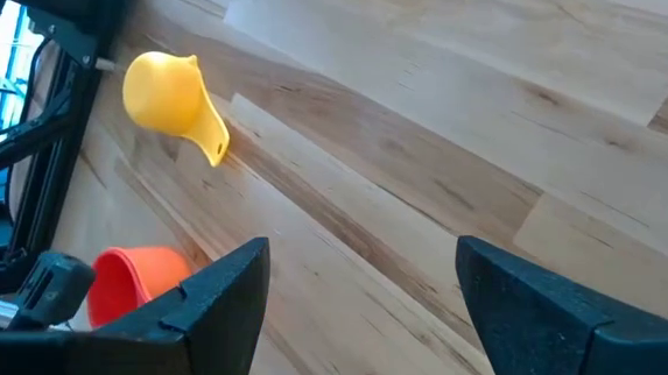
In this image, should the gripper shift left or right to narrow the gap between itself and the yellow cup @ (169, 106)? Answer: left
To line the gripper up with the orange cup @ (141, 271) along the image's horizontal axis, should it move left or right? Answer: left
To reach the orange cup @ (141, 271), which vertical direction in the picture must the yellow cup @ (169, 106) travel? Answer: down
